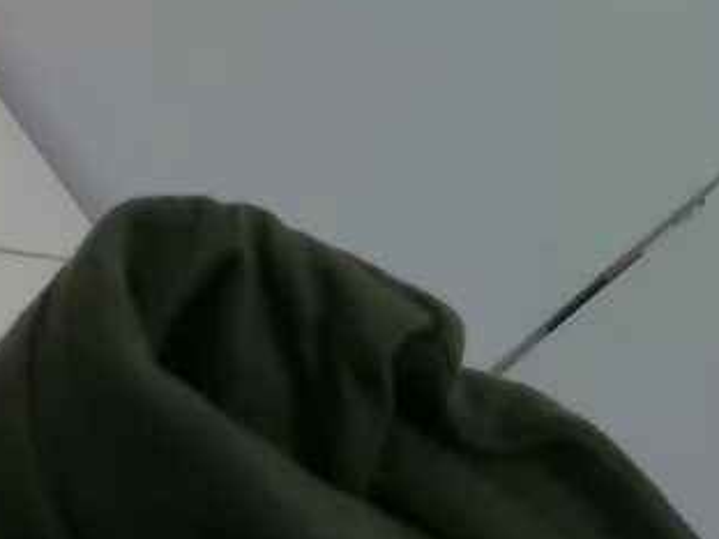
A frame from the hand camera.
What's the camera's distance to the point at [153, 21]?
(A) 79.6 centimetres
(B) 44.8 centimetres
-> A
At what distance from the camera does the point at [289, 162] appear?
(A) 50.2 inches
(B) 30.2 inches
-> B
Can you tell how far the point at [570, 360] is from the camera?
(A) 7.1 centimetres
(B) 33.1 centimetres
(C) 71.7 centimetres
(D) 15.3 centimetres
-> C
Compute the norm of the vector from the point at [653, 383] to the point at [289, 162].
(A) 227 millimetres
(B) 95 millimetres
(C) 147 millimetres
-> A
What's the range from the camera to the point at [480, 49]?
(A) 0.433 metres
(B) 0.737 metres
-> B
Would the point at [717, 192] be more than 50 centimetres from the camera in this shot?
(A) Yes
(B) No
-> A
